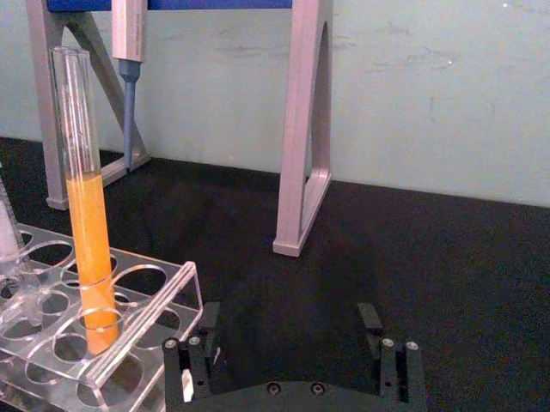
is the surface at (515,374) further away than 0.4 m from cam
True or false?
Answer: False
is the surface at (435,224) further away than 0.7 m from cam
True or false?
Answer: False
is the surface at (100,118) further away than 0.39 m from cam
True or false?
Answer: True
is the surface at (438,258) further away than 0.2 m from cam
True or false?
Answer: True
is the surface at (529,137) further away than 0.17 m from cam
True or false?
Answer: True
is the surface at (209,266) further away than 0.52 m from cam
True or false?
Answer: False
